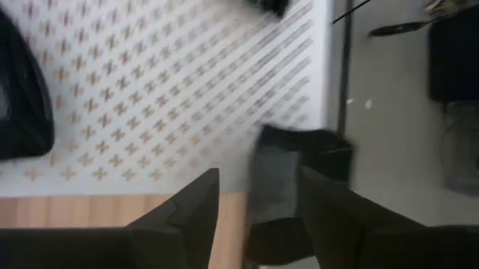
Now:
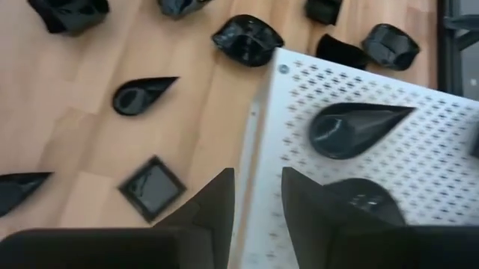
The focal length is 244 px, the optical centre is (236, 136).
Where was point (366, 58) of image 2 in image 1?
out of view
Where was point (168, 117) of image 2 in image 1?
out of view
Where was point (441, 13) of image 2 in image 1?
out of view
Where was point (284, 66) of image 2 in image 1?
out of view
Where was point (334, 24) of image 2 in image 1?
out of view
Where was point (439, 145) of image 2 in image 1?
out of view
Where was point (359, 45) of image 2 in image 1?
out of view
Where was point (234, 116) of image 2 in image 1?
out of view
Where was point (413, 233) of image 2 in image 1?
on the gripper
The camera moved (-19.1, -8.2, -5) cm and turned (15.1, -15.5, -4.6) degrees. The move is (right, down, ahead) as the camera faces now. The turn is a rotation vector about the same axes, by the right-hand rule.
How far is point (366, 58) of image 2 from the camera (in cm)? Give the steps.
Match in image 1: out of view, so can't triangulate
Depth ≈ 38.1 cm
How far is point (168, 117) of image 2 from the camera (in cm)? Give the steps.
Match in image 1: out of view, so can't triangulate
Depth ≈ 34.4 cm
